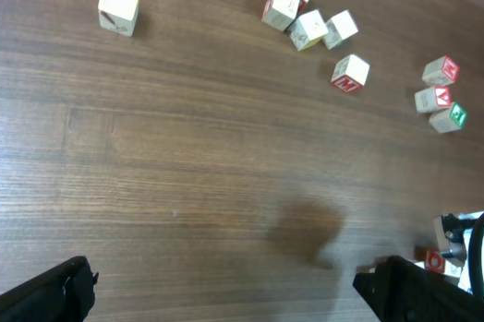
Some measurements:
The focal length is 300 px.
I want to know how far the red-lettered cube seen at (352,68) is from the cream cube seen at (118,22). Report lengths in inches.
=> My estimate is 10.4 in.
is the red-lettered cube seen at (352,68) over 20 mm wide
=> Yes.
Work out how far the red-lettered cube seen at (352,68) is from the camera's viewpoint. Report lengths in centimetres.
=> 36.3 cm or so.
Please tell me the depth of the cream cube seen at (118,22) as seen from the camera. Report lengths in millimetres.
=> The depth is 281 mm.
